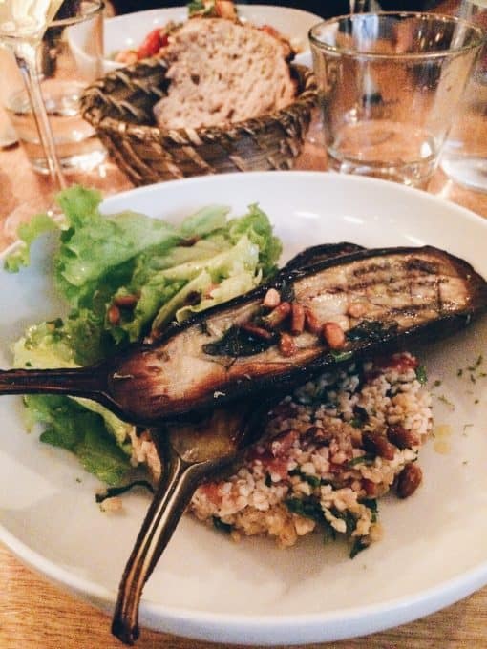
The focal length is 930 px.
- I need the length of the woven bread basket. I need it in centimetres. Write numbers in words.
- Fifteen centimetres
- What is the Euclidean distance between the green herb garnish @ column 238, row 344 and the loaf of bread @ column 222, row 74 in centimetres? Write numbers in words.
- Thirty-six centimetres
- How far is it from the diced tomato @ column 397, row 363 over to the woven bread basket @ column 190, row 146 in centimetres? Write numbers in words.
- Twenty-two centimetres
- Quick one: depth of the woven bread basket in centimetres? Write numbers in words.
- Sixty-two centimetres
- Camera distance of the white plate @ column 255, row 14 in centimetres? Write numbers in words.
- Ninety-nine centimetres
